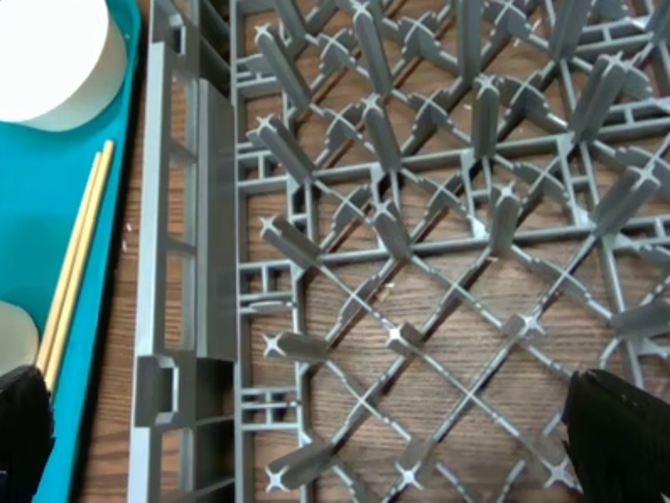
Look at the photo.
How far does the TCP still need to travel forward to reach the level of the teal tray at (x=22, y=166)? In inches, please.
12.4
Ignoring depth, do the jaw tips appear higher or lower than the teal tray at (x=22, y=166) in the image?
lower
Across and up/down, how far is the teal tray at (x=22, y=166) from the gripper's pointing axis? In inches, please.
left: 8.7, down: 3.2
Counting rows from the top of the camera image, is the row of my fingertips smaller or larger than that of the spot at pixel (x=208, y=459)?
smaller
